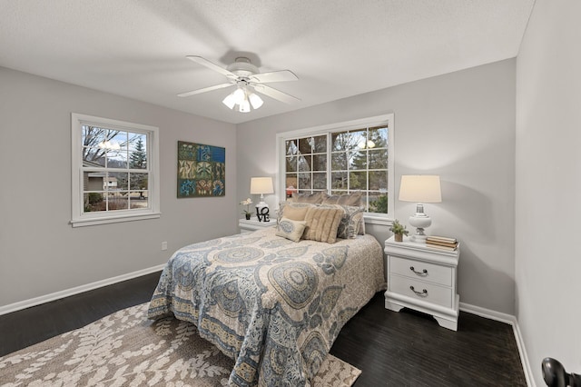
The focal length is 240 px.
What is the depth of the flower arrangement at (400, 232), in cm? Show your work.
Edge pixels: (391, 222), (402, 240)
Real span: about 22.8 cm
Span in the image = sqrt((402 - 391)^2 + (240 - 222)^2) = 21 px
Depth = focal length * real span / span in the image = 240 * 22.8 / 21 = 260.6 cm
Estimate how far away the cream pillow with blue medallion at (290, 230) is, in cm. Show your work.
Edge pixels: (276, 227), (304, 232)
Real span: about 31.1 cm
Span in the image = sqrt((304 - 276)^2 + (232 - 227)^2) = 28 px
Depth = focal length * real span / span in the image = 240 * 31.1 / 28 = 266.6 cm
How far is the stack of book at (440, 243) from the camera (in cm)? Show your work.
Edge pixels: (425, 239), (458, 245)
Real span: about 32.1 cm
Span in the image = sqrt((458 - 425)^2 + (245 - 239)^2) = 34 px
Depth = focal length * real span / span in the image = 240 * 32.1 / 34 = 226.6 cm
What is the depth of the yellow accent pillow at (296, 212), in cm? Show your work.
Edge pixels: (282, 212), (307, 212)
Real span: about 29.9 cm
Span in the image = 307 - 282 = 25 px
Depth = focal length * real span / span in the image = 240 * 29.9 / 25 = 287.0 cm
